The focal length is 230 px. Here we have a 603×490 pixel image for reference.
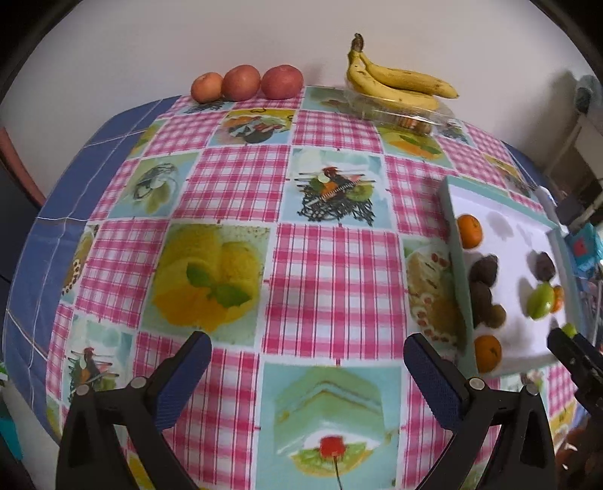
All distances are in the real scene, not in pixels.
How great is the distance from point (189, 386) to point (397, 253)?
0.675 feet

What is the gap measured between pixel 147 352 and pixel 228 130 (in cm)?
30.8

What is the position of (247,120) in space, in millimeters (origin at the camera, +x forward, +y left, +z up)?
(303, 91, 227)

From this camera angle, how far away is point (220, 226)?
0.22 meters

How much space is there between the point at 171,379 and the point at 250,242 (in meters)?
0.16

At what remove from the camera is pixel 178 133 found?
0.29 m

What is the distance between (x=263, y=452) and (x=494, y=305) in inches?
9.79

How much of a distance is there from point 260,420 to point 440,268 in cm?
21.8

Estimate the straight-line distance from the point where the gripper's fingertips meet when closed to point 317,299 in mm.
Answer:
64

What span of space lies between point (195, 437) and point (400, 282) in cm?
22.8

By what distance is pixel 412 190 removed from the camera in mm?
255

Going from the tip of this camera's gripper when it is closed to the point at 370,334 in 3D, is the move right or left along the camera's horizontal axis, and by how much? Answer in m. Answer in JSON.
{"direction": "right", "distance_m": 0.054}

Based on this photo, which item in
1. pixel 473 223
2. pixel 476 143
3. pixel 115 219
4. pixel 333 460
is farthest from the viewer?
pixel 476 143

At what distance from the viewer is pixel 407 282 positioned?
0.20 metres

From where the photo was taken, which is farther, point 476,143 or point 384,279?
point 476,143

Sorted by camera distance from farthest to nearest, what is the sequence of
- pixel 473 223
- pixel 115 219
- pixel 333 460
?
pixel 115 219
pixel 473 223
pixel 333 460

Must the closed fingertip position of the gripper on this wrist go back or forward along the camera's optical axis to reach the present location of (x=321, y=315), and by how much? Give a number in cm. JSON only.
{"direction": "forward", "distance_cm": 5.8}

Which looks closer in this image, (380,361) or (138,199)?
(380,361)

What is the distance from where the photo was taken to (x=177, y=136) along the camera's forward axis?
0.954 ft

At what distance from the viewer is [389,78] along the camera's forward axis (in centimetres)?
26.8

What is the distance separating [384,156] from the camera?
273 mm

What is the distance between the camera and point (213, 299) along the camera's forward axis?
0.621ft

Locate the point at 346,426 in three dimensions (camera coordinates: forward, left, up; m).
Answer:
(0.147, -0.032, -0.126)

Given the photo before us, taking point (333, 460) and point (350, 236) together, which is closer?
point (333, 460)

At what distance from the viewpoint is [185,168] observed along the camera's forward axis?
260 mm

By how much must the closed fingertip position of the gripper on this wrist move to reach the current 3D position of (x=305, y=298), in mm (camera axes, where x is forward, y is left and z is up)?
(64, -1, 7)

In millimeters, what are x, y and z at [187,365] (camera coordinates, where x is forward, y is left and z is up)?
(78, 47, -40)
